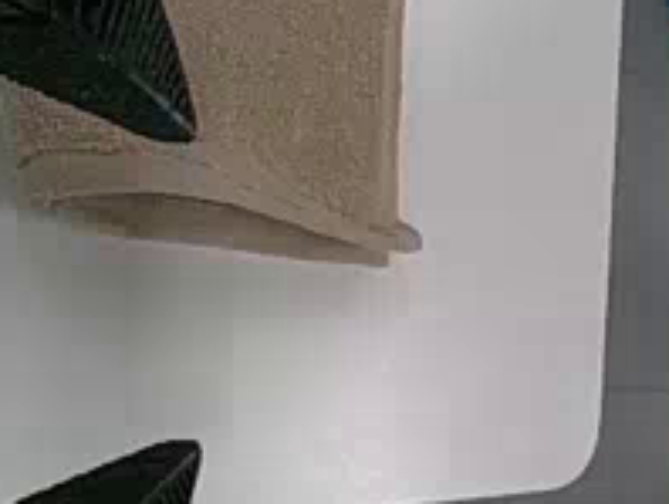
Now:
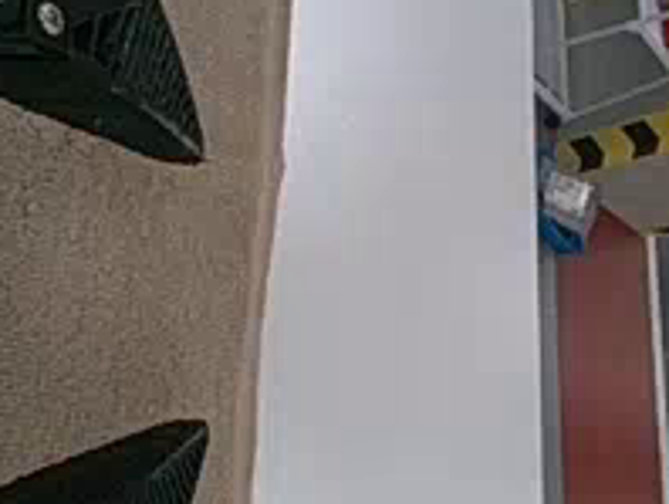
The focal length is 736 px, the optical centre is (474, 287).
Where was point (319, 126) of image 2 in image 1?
out of view
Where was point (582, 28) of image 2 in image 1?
out of view
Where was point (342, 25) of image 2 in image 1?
out of view
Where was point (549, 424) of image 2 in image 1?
out of view
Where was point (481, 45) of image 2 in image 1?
out of view
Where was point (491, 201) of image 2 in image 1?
out of view
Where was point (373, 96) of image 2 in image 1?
out of view
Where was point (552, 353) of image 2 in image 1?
out of view
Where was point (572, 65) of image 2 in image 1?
out of view
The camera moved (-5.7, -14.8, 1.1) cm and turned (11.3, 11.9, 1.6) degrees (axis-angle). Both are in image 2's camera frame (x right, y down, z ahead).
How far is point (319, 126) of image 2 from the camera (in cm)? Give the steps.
Same point in image 1: out of view, so can't triangulate
Depth: about 36.7 cm
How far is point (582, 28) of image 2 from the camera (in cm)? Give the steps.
Same point in image 1: out of view, so can't triangulate
Depth: about 251.1 cm
